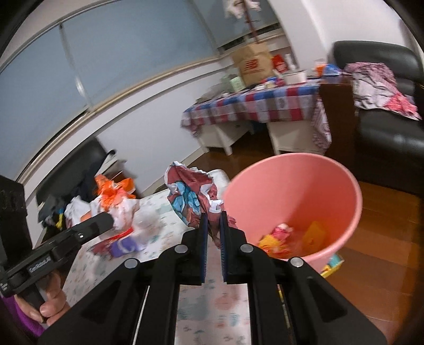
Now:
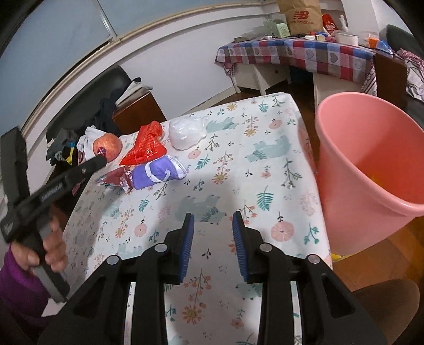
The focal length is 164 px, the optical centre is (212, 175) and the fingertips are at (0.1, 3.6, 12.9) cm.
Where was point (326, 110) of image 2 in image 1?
[239, 184]
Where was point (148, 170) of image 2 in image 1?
[121, 245]
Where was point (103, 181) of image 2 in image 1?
[91, 251]
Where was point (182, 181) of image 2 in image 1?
[143, 252]
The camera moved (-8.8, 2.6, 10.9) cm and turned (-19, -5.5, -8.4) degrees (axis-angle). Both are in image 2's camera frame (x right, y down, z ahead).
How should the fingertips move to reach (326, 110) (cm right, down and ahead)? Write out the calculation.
Same point in image 1: (239, 184)
Lens distortion: too large to triangulate
Depth ~ 18.1 cm
Right of the camera ~ 16.4 cm
Down from the camera ~ -9.4 cm
From the fingertips = (right, down, depth) - fingertips = (16.4, -9.4, 18.1) - (0.1, 3.6, 12.9) = (16.3, -13.0, 5.2) cm
Is that point where the fingertips would close? no
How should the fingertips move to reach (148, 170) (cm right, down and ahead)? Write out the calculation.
Same point in image 1: (121, 245)
Lens distortion: too large to triangulate
Depth ~ 23.6 cm
Right of the camera ~ -9.8 cm
Down from the camera ~ -0.7 cm
From the fingertips = (right, down, depth) - fingertips = (-9.8, -0.7, 23.6) - (0.1, 3.6, 12.9) = (-9.9, -4.3, 10.7) cm
Is that point where the fingertips would close? no
